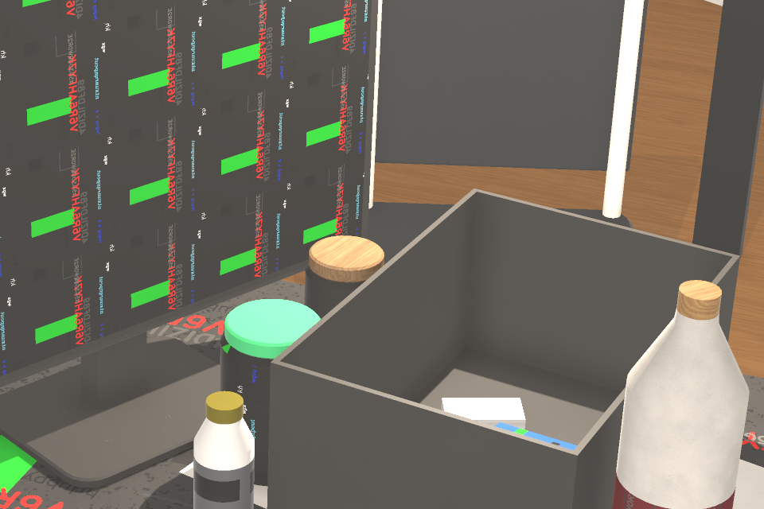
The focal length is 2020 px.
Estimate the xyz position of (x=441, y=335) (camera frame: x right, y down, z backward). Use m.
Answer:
(0.056, 0.076, -1.889)

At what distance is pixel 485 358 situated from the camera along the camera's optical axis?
1.94m

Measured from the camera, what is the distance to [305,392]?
5.176 feet

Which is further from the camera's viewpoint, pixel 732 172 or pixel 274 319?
pixel 732 172

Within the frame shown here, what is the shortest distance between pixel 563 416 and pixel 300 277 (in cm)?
202.3

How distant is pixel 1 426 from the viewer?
177.9 centimetres

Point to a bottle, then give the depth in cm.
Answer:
[683,413], 141.5 cm

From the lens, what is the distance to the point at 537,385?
1.90 meters

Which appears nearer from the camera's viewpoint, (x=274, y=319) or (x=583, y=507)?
(x=583, y=507)

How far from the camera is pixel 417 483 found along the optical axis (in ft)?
5.12

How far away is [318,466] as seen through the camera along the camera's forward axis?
5.253 feet

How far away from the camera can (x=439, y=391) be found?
187.9cm

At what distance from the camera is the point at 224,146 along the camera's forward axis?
1785mm

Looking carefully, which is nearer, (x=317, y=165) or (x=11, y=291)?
(x=11, y=291)

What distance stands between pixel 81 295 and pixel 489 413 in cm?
37.8

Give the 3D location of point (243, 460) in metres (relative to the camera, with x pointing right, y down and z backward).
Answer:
(-0.111, 0.166, -1.619)

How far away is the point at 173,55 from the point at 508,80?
4.380 feet

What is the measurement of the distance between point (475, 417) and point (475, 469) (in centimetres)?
27.1
